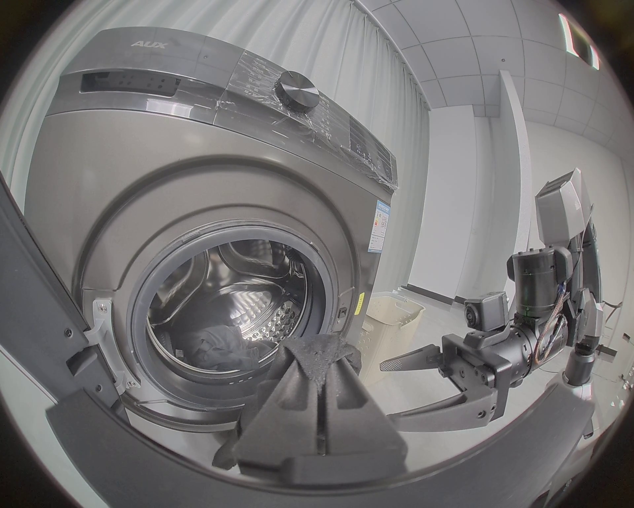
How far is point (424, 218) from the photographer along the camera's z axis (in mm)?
2109

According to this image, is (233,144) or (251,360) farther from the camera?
(251,360)

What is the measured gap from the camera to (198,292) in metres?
0.416

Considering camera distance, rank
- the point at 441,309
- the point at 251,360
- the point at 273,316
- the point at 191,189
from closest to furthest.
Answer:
the point at 191,189 < the point at 251,360 < the point at 273,316 < the point at 441,309

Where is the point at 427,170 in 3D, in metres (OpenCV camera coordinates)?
(1.577, -1.172, 2.029)

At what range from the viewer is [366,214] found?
325 mm

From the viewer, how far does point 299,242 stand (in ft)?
0.791

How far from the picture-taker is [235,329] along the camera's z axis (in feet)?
1.381

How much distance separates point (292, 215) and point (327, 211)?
0.061 meters

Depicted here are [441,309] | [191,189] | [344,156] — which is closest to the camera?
[191,189]

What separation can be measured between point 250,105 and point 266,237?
155 mm

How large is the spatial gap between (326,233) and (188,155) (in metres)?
0.214

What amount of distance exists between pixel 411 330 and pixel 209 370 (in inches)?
32.44

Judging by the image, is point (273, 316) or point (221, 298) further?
point (273, 316)

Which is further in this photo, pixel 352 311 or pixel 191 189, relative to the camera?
pixel 352 311

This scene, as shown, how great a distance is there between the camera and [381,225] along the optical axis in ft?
1.225

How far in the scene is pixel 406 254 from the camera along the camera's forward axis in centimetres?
201.5

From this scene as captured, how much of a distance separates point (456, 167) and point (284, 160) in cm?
268.5

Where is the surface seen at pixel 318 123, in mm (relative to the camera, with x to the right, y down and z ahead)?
(2, -178, 200)

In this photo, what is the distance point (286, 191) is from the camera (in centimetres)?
21.5

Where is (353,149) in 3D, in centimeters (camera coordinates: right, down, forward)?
(6.0, -17.0, 25.3)

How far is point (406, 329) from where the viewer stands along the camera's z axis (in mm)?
670

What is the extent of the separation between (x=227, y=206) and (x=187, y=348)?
373 mm
